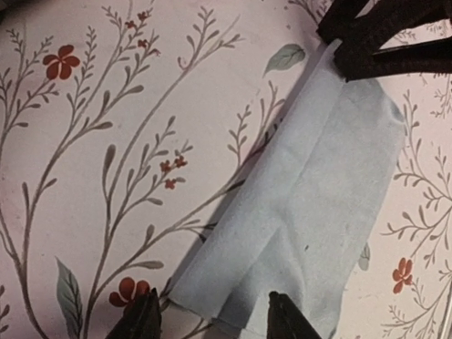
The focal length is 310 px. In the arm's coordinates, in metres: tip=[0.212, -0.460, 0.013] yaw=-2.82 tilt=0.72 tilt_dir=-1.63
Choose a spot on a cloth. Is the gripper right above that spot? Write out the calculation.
Cloth: pixel (291, 236)
Where the gripper would land: (208, 303)
Offset right in the picture ≈ 0.034 m
Offset up in the picture ≈ 0.022 m
Picture right, in the arm's axes = (cos(yaw), sin(yaw)) = (cos(-2.82), sin(-2.82)) = (-0.949, -0.316)
Picture up, in the arm's axes = (-sin(yaw), cos(yaw)) = (0.316, -0.949)
Move = offset right × picture right + offset up × picture up = 0.034 × (-0.949, -0.316) + 0.022 × (0.316, -0.949) = (-0.025, -0.032) m
Goal = tip + move = (0.212, -0.460) + (-0.025, -0.032) = (0.187, -0.492) m
Distance to move = √((-0.025)² + (-0.032)²) = 0.041 m
Lined up (within 0.02 m)? 0.041 ≥ 0.02, so no
